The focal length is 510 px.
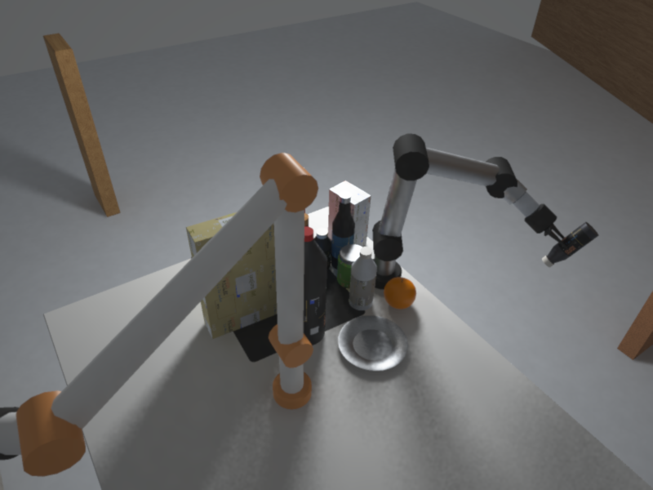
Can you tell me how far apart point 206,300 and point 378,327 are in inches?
16.37

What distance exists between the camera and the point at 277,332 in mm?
977

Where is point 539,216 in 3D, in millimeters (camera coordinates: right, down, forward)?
(527, -70, 1260)

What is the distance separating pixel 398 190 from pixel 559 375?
5.019ft

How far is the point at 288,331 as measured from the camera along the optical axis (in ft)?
3.053

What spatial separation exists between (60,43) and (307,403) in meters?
2.277

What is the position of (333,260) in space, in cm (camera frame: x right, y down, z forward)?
(1.9, 4.1, 139.0)

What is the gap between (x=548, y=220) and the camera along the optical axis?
1.257 m

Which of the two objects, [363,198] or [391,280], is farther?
[363,198]

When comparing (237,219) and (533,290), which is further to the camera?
(533,290)

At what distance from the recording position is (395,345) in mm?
1196

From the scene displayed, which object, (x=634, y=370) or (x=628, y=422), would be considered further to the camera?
(x=634, y=370)

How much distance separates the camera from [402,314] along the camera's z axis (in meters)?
1.282

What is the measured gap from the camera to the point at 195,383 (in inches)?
43.76

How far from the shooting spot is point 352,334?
1217 millimetres

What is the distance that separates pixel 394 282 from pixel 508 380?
13.46 inches

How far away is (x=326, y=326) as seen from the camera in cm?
124.4
